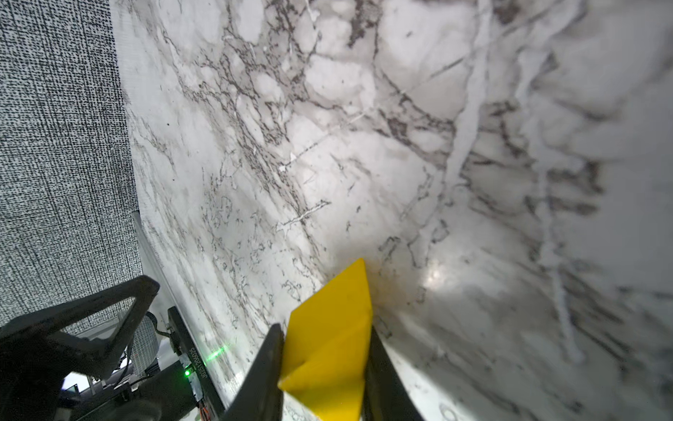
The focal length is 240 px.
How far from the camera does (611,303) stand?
5.5 cm

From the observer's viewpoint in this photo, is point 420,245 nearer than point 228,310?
Yes

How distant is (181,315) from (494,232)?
42.4 cm

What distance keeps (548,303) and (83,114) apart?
538 millimetres

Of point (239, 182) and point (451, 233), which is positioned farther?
point (239, 182)

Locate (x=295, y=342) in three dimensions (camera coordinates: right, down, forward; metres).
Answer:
(-0.014, 0.040, 0.079)

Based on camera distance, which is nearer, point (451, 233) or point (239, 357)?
point (451, 233)

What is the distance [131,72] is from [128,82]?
0.82 inches

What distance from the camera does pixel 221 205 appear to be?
0.174m

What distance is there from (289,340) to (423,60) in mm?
90

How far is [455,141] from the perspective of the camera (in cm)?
6.6

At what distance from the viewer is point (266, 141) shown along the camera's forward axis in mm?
120

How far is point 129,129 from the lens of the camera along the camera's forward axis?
32.3 centimetres

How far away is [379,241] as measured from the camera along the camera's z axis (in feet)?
0.294

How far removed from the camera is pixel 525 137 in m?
0.056

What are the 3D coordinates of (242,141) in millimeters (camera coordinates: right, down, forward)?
(-54, -37, 135)

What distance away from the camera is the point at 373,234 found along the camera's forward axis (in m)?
0.091
